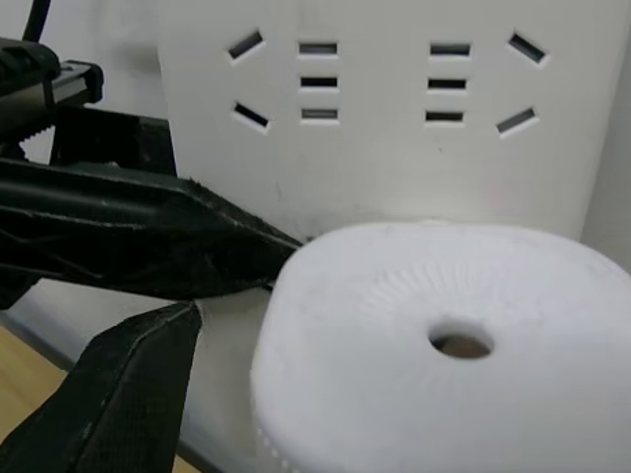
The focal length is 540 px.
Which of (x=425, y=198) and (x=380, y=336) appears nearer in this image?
(x=380, y=336)

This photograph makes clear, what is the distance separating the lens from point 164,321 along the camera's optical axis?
88 mm

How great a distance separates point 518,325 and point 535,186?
0.037 metres

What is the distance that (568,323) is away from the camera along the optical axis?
68mm

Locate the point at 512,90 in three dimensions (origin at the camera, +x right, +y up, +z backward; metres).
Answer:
(0.033, 0.025, -0.089)

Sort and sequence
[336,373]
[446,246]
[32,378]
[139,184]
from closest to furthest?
[336,373]
[446,246]
[139,184]
[32,378]

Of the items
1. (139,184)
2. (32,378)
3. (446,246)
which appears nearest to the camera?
(446,246)

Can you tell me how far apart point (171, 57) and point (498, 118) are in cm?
5.9

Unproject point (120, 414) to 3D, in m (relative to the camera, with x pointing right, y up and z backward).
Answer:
(-0.024, -0.022, -0.068)

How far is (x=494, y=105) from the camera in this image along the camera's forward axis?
9.1 centimetres

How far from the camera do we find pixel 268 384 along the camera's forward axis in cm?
6.1

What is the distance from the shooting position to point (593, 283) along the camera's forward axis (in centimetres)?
7.4

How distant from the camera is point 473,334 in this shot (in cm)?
6.8

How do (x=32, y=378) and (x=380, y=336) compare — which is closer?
(x=380, y=336)

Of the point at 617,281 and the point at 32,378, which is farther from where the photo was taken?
the point at 32,378

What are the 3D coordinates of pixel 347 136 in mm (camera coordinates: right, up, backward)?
(6, 18, -98)

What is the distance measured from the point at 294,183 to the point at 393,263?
0.032 metres

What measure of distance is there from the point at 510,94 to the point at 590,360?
47 mm

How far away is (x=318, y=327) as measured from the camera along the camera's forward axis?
0.067 metres

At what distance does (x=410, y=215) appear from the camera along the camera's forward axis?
10.1 cm

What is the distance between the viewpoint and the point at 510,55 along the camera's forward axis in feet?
0.285

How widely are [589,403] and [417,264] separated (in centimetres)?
3.0
